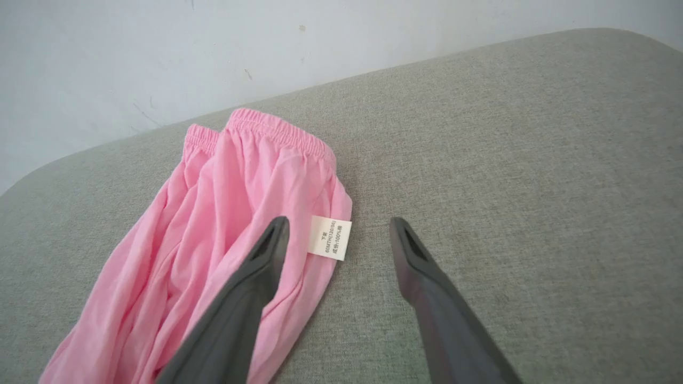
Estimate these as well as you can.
What is the depth value of the label at (330, 237)? A rough figure will do. Don't use digits. Answer: sixteen centimetres
Nearer to camera: the spot at pixel (545, 354), or the spot at pixel (232, 185)? Answer: the spot at pixel (545, 354)
Say which is more distant from the camera: the spot at pixel (266, 77) or the spot at pixel (412, 141). Answer: the spot at pixel (266, 77)
Let me check the distance from the label at (330, 237) to the spot at pixel (266, 77). A rough figure will do. Don't use digits. Answer: forty-two centimetres
